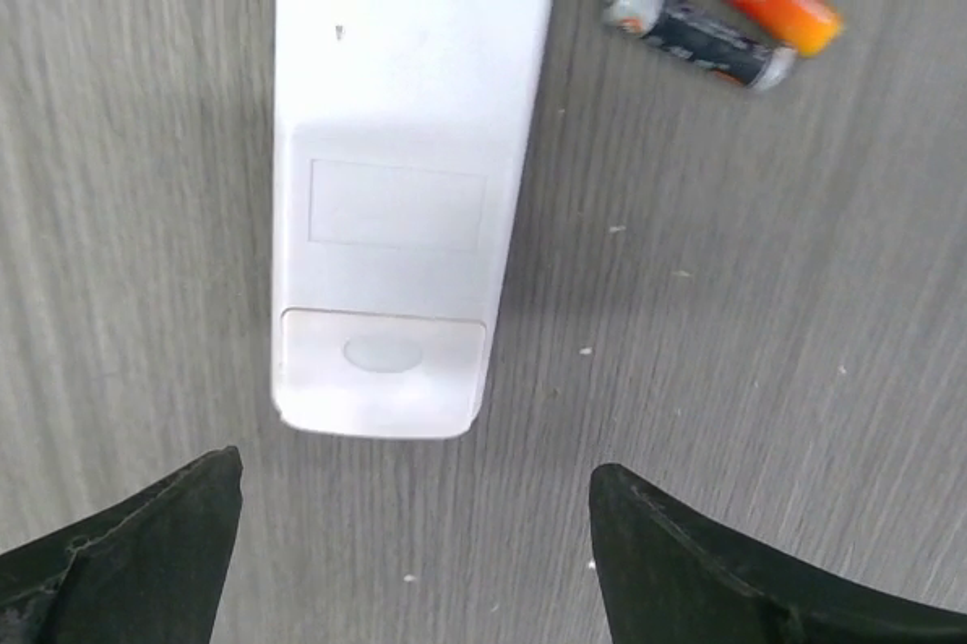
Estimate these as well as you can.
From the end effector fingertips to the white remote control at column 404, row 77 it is 0.081 m.
